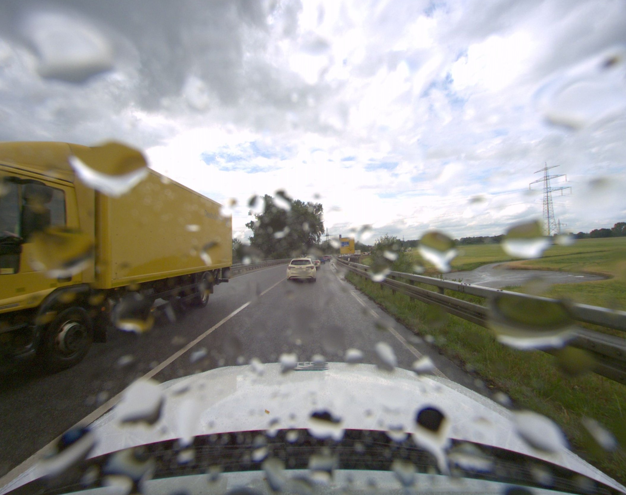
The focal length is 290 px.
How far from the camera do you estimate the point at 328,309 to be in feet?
27.5

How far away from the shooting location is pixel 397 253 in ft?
65.2

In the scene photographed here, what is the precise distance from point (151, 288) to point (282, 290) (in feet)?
24.5

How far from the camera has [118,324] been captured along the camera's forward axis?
16.2 ft

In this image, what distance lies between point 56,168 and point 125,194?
1.00 m

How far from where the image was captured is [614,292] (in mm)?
28077

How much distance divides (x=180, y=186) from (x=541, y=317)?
89.4ft

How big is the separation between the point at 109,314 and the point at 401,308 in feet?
21.5

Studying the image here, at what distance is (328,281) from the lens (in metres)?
17.7

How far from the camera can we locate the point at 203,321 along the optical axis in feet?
22.2

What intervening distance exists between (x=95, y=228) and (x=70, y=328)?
1.68 metres

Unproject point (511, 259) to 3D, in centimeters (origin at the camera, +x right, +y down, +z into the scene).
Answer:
(5224, 314, 7853)

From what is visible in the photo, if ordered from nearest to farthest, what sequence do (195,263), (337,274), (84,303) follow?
(84,303)
(195,263)
(337,274)

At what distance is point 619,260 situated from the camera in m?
64.0

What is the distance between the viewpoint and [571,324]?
20.6 metres

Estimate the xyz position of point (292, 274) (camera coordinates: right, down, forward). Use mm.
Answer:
(-1197, 1566, 16621)

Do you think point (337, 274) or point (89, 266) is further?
point (337, 274)

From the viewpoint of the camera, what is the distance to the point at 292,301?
966cm

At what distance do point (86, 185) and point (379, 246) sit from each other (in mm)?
18121

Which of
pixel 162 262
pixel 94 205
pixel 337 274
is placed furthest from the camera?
pixel 337 274

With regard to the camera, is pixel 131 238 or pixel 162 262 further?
pixel 162 262

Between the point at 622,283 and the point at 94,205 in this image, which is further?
the point at 622,283

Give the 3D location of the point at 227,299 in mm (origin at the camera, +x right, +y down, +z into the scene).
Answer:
(-3054, 1856, 10226)
